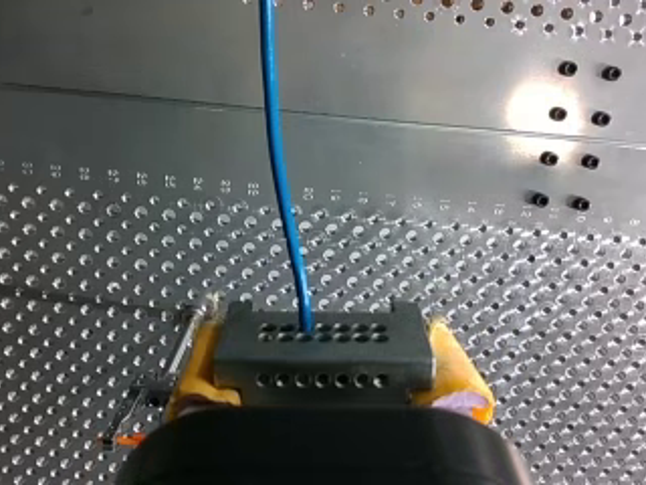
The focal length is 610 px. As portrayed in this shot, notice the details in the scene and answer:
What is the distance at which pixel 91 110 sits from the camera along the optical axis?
0.420 m

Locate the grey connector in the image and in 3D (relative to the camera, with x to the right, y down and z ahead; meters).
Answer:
(324, 344), at (0.000, 0.020, 0.116)

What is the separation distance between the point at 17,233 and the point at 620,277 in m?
0.452

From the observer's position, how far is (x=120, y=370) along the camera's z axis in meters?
0.476

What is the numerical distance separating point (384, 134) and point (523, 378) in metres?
0.226

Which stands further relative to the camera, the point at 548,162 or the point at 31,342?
the point at 31,342

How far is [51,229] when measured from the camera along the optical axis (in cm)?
44.3

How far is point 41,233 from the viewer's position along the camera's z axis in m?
0.444

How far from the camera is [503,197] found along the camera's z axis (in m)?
0.444

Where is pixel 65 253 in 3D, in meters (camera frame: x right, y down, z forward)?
(-0.191, 0.008, 0.449)

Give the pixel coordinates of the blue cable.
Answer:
(279, 152)

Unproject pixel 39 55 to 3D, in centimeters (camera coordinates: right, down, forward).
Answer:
(-19.0, -12.5, 41.0)

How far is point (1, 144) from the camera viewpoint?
0.426m

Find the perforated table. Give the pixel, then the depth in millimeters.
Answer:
(590, 304), 472 millimeters

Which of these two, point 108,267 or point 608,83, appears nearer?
point 608,83

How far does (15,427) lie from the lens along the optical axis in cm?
48.9

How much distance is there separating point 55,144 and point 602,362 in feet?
1.456

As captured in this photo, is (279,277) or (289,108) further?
(279,277)

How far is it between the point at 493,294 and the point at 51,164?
13.29 inches

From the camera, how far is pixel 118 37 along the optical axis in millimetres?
407
